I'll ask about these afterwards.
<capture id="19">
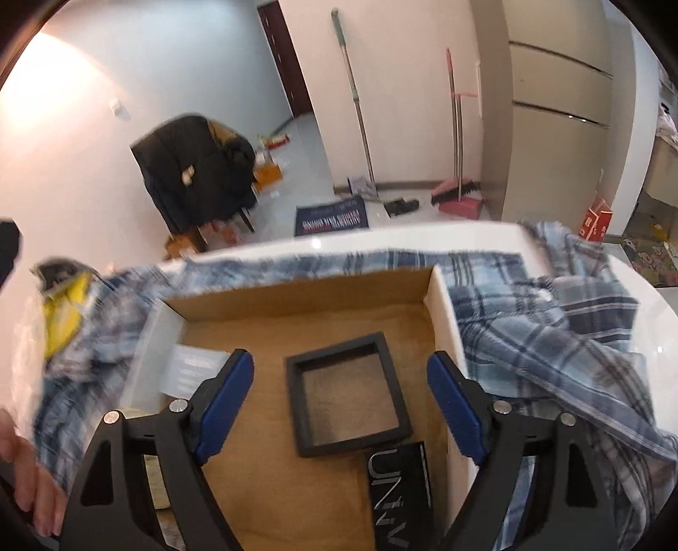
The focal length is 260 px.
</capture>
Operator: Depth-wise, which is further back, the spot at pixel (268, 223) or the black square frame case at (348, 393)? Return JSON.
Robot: {"answer": "spot at pixel (268, 223)"}
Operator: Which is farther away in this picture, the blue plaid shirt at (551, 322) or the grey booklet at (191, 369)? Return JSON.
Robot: {"answer": "grey booklet"}
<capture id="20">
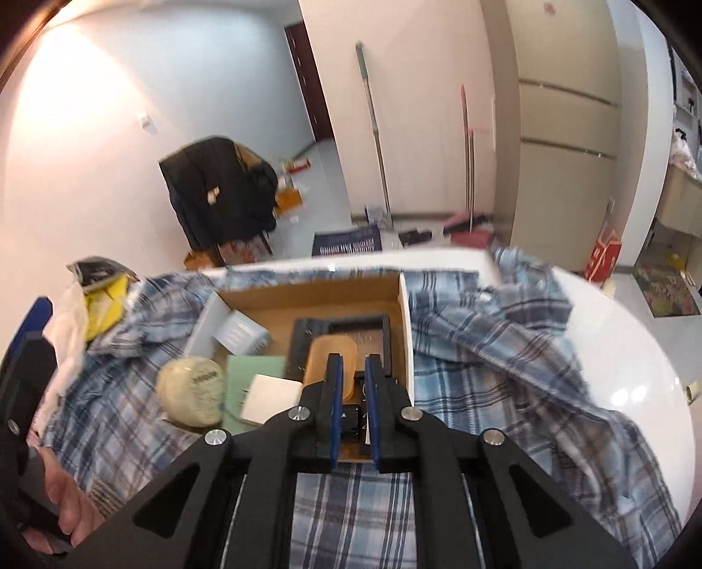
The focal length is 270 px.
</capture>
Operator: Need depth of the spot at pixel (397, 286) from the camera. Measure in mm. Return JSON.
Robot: {"answer_mm": 291}
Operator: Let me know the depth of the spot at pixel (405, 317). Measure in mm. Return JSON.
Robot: {"answer_mm": 240}
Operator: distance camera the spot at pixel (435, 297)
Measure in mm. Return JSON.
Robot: {"answer_mm": 285}
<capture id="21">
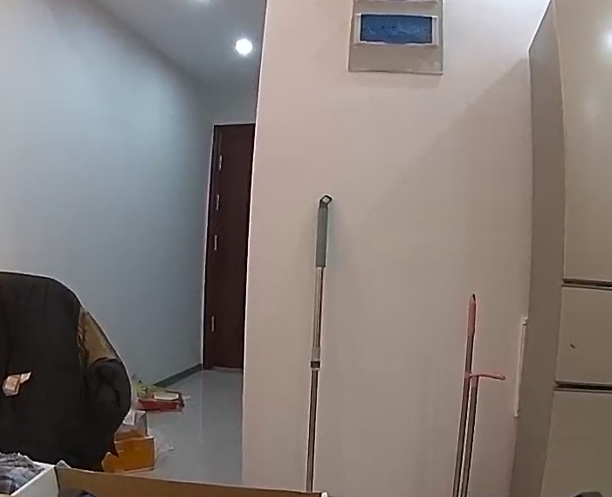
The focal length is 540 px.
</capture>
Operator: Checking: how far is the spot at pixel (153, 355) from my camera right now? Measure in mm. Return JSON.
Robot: {"answer_mm": 3722}
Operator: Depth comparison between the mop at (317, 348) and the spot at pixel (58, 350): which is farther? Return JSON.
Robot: {"answer": "mop at (317, 348)"}
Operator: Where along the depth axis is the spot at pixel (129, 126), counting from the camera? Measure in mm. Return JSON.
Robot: {"answer_mm": 3368}
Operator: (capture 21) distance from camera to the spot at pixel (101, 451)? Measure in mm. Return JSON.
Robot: {"answer_mm": 1539}
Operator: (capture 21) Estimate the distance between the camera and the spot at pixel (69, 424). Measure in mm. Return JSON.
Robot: {"answer_mm": 1427}
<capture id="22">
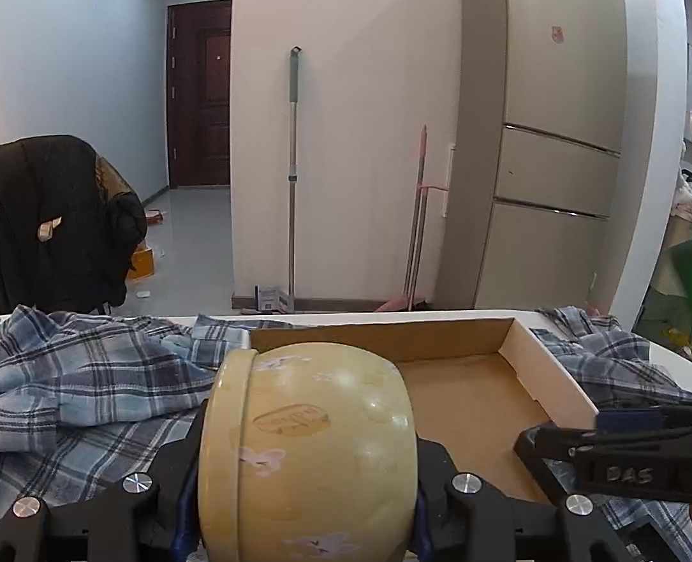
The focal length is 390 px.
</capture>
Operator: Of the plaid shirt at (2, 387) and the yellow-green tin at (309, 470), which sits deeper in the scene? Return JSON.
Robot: {"answer": "plaid shirt"}
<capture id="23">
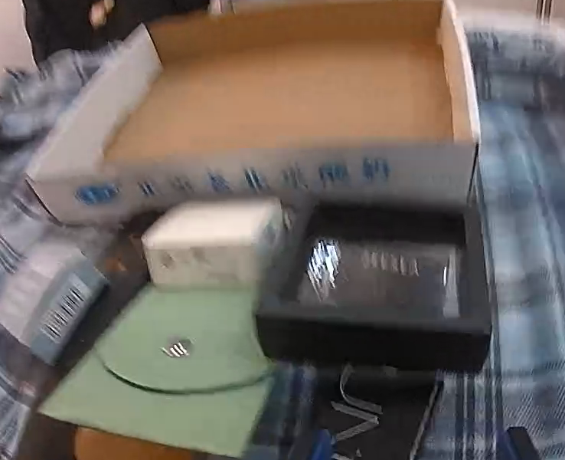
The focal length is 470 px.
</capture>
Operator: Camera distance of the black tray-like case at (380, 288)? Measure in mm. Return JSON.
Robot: {"answer_mm": 152}
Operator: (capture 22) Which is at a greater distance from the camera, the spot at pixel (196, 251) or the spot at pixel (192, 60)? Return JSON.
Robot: {"answer": "spot at pixel (192, 60)"}
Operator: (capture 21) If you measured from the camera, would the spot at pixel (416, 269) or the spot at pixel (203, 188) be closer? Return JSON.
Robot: {"answer": "spot at pixel (416, 269)"}
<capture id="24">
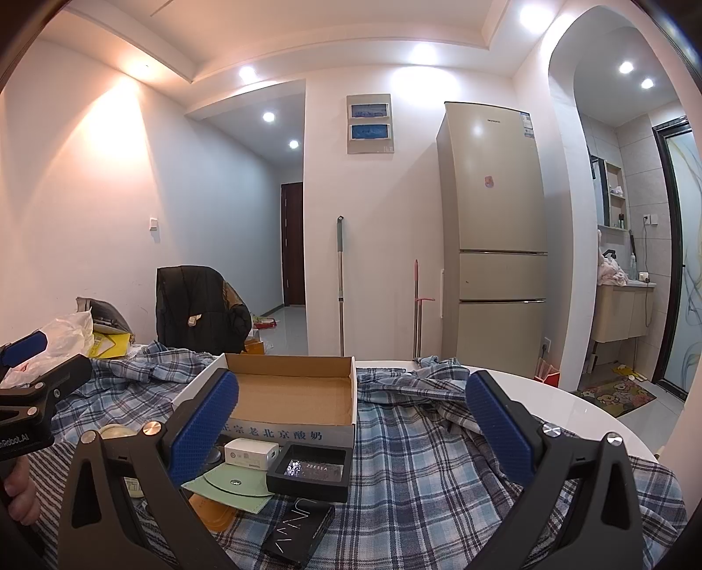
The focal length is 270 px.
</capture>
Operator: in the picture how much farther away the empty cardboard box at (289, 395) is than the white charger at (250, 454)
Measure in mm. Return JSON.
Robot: {"answer_mm": 174}
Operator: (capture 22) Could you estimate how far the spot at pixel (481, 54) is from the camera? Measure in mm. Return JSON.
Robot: {"answer_mm": 1200}
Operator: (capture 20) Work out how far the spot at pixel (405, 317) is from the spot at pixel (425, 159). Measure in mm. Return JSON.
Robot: {"answer_mm": 1429}
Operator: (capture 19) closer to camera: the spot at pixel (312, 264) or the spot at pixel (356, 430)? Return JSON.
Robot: {"answer": "spot at pixel (356, 430)"}
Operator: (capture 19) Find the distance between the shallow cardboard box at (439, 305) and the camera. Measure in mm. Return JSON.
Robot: {"answer_mm": 152}
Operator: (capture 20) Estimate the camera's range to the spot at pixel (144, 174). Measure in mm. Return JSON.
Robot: {"answer_mm": 1345}
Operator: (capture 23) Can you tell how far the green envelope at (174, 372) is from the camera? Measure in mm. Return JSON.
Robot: {"answer_mm": 141}
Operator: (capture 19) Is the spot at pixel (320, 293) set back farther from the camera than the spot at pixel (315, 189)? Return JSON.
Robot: {"answer": false}
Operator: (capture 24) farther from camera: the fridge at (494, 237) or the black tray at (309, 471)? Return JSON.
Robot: {"answer": "fridge"}
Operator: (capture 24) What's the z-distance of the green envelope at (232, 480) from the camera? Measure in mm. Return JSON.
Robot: {"answer_mm": 181}
